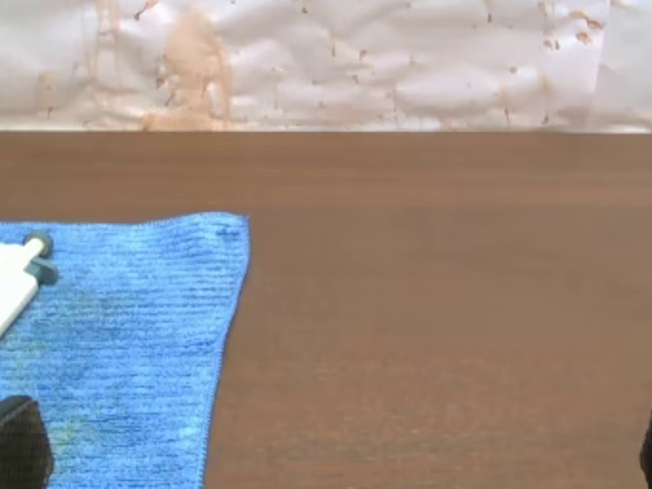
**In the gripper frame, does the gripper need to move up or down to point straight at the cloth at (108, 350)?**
Down

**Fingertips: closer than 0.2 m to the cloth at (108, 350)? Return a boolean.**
False

